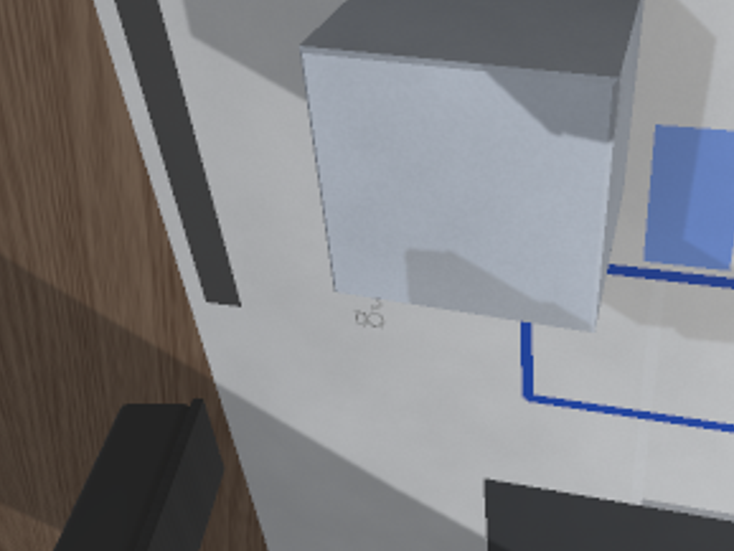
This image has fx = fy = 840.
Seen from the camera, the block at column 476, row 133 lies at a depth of 12.9 cm.
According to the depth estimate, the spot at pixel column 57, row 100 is 22.6 cm from the camera.
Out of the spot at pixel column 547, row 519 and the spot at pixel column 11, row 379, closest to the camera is the spot at pixel column 547, row 519.
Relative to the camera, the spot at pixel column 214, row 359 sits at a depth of 27.0 cm.
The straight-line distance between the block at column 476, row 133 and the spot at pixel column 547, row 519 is 17.3 cm.
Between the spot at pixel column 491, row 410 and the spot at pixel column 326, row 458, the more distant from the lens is the spot at pixel column 326, row 458.
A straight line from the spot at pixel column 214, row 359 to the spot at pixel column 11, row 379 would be 8.9 cm long.
